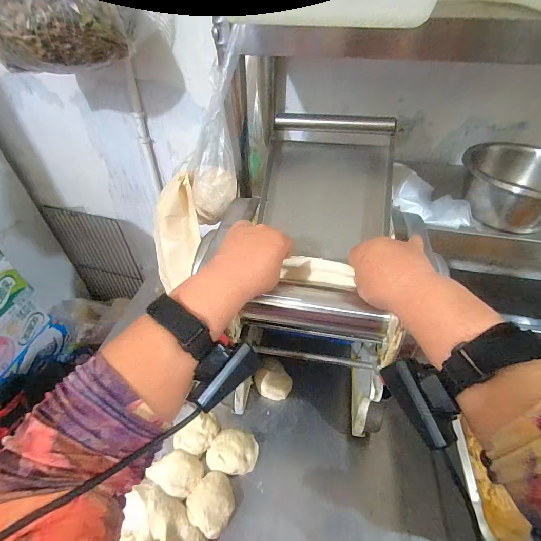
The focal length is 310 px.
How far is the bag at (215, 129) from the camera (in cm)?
44.1
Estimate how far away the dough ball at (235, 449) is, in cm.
53.2
